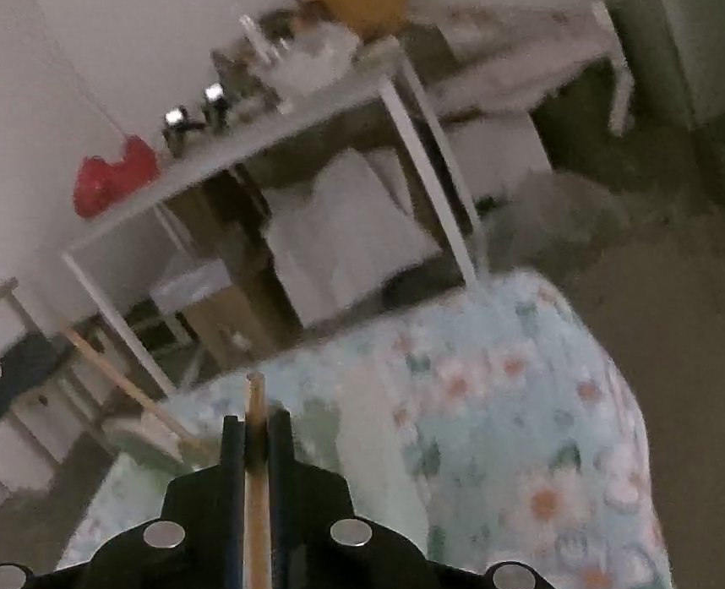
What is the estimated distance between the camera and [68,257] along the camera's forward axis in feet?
4.732

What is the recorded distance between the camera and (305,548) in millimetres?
81

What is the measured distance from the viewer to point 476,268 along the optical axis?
1.403 metres

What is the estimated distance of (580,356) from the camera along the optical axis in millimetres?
444

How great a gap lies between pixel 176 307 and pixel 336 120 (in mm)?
1000

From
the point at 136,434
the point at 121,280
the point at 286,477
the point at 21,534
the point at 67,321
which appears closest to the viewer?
the point at 286,477

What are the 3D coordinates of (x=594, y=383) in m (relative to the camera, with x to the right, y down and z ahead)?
(0.203, 0.074, 0.409)

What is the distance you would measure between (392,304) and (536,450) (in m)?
1.307

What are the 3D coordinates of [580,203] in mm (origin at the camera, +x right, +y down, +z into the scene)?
(656, -265, 1417)

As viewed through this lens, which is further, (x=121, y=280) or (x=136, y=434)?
(x=121, y=280)

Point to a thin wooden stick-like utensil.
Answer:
(260,561)

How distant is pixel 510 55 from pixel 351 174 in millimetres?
838

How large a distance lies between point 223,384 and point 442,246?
50.85 inches

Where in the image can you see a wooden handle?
[123,384]

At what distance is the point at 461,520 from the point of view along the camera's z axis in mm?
353

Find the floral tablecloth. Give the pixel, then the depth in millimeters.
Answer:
(529,426), 394 millimeters

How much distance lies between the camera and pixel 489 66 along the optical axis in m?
1.823

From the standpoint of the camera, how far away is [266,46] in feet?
4.860

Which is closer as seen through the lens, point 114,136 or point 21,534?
point 21,534

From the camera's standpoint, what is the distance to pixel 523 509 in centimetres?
33.3
